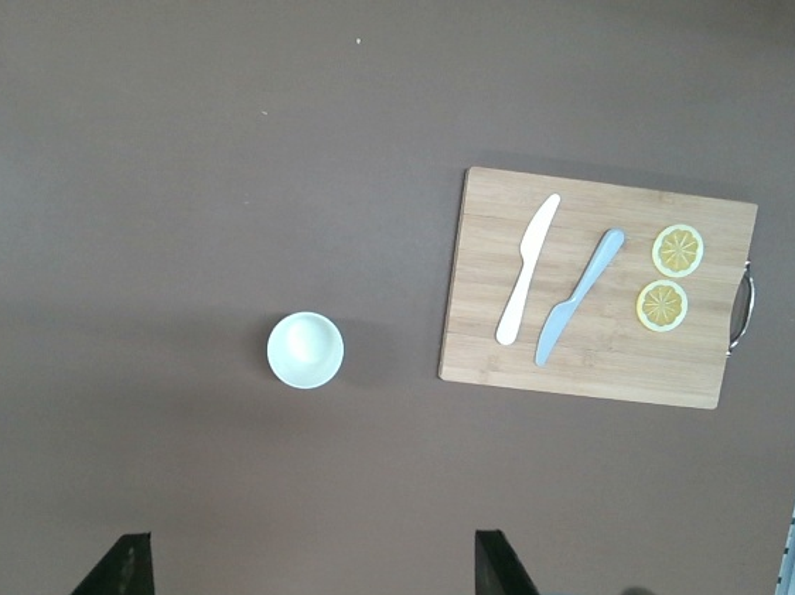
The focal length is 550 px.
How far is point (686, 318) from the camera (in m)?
0.630
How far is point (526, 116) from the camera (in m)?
0.605
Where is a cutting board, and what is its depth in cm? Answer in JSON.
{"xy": [606, 356], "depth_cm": 63.1}
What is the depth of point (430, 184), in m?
0.610
